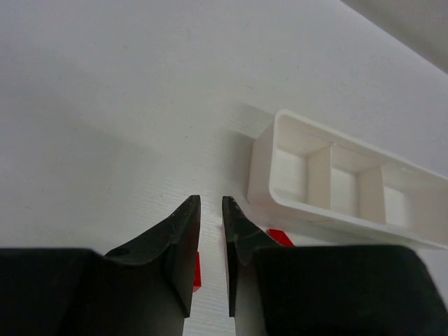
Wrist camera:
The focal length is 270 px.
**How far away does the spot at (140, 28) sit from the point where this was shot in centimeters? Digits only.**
30.3

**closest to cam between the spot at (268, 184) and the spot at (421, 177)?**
spot at (268, 184)

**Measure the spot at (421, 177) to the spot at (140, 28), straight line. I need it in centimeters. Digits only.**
40.1

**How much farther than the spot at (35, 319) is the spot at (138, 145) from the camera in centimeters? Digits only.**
23.7

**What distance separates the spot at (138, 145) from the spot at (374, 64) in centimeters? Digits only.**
44.1

